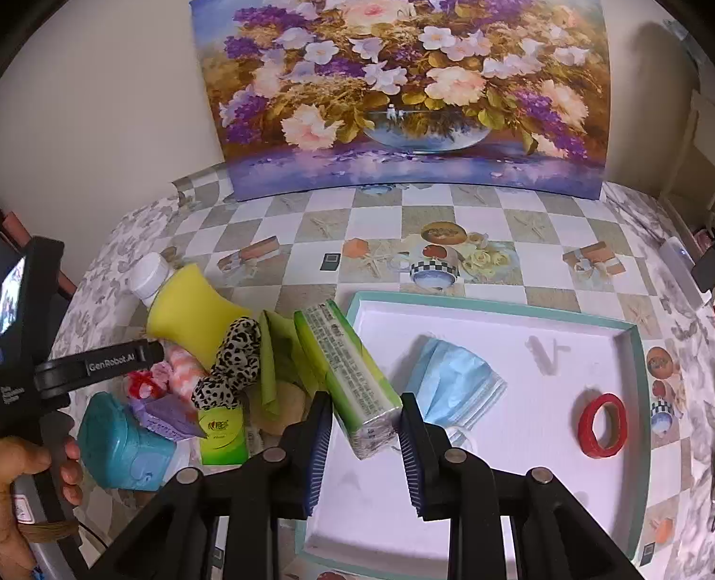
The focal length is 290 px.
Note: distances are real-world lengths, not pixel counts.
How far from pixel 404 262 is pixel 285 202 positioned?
0.714 ft

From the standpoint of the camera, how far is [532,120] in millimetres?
292

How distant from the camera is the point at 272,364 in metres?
0.22

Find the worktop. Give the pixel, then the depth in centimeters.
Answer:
(522, 221), 32.0 centimeters

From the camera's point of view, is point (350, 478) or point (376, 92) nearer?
point (350, 478)

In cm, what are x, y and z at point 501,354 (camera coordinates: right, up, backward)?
(12.8, -5.4, -23.2)

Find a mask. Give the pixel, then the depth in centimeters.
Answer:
(456, 382), 20.9 centimeters

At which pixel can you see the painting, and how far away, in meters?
(403, 84), 0.305 meters

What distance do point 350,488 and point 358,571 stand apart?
7.1 centimetres

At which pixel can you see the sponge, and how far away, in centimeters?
(180, 311), 22.1 centimeters

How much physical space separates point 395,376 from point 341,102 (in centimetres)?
34.4

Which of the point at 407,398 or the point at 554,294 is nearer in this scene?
the point at 407,398

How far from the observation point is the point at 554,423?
0.611 ft

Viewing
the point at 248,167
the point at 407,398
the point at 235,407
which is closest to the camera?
the point at 407,398

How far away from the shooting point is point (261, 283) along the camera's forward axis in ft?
1.09

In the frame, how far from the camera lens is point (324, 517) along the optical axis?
179mm

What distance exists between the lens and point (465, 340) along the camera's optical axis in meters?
0.25

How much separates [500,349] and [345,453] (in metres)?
0.16

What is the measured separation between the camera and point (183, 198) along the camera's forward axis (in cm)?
51.0

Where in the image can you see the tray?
[637,364]

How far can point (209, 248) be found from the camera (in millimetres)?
399

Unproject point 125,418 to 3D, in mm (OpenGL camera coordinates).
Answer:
(-208, -106, -178)

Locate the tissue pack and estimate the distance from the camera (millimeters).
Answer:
(348,375), 107 millimeters
